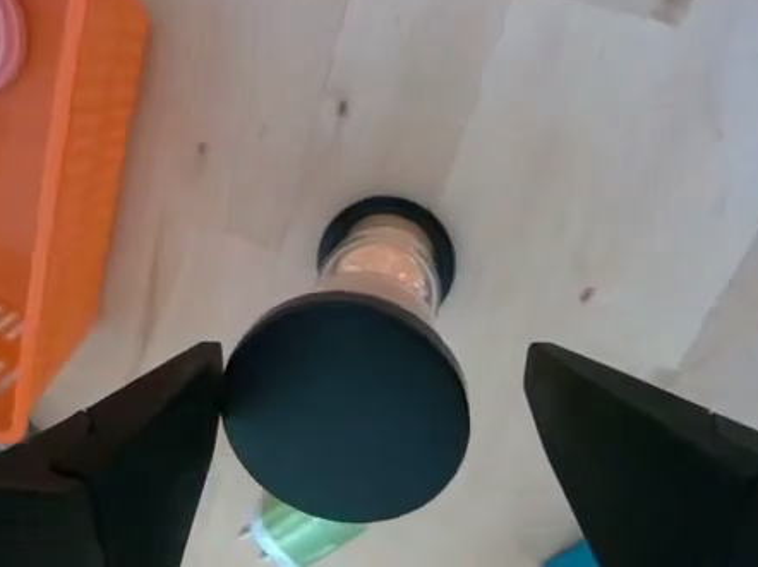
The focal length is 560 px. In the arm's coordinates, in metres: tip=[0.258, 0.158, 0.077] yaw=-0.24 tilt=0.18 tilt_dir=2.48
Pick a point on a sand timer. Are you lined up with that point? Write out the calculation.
Sand timer: pixel (348, 418)
Spot straight below the gripper: (373, 361)
Offset right in the image ≈ -0.003 m
Offset up in the image ≈ -0.002 m
Image right, in the arm's axes = (cos(yaw), sin(yaw)) = (cos(-0.24), sin(-0.24)) = (0.971, -0.238)
Image up, in the arm's axes = (-sin(yaw), cos(yaw)) = (0.238, 0.971)
Move = offset right × image right + offset up × image up = -0.003 × (0.971, -0.238) + (-0.002) × (0.238, 0.971) = (-0.003, -0.001) m
New position = tip + move = (0.258, 0.158) + (-0.003, -0.001) = (0.255, 0.157) m
Distance to move = √((-0.003)² + (-0.001)²) = 0.003 m
Lined up (within 0.02 m)? 0.003 < 0.02, so yes
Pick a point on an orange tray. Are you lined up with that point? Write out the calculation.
Orange tray: pixel (105, 156)
Spot straight below the gripper: (373, 361)
Offset right in the image ≈ -0.089 m
Offset up in the image ≈ 0.034 m
Image right, in the arm's axes = (cos(yaw), sin(yaw)) = (cos(-0.24), sin(-0.24)) = (0.971, -0.238)
Image up, in the arm's axes = (-sin(yaw), cos(yaw)) = (0.238, 0.971)
Move = offset right × image right + offset up × image up = -0.089 × (0.971, -0.238) + 0.034 × (0.238, 0.971) = (-0.078, 0.054) m
New position = tip + move = (0.258, 0.158) + (-0.078, 0.054) = (0.180, 0.212) m
Distance to move = √((-0.078)² + 0.054²) = 0.095 m
Lined up (within 0.02 m)? 0.095 ≥ 0.02, so no
